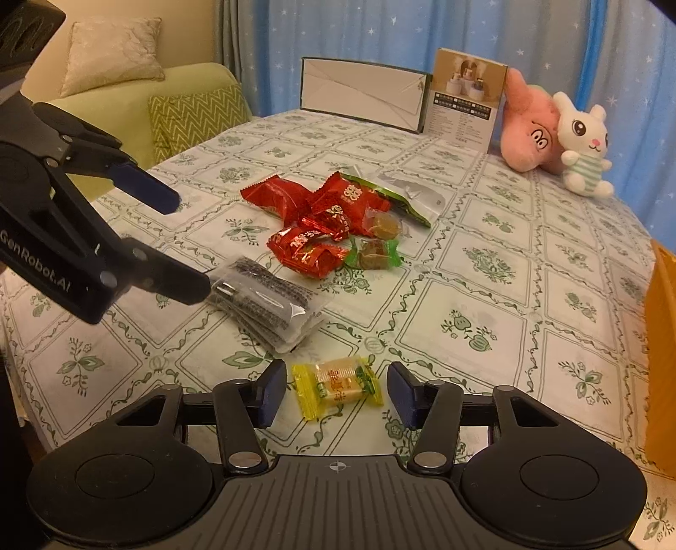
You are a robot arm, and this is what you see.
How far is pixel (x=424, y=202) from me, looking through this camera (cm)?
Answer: Pixel (x=424, y=202) sits about 29.7 centimetres away.
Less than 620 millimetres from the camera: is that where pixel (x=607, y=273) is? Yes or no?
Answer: Yes.
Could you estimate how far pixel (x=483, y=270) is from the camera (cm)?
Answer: 24.5 centimetres or so.
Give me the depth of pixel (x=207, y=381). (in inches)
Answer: Depth: 6.3 inches.
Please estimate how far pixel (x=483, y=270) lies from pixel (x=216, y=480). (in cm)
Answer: Roughly 24.9 centimetres in a straight line.
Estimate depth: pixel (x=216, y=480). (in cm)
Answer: Close to 5.1 centimetres.
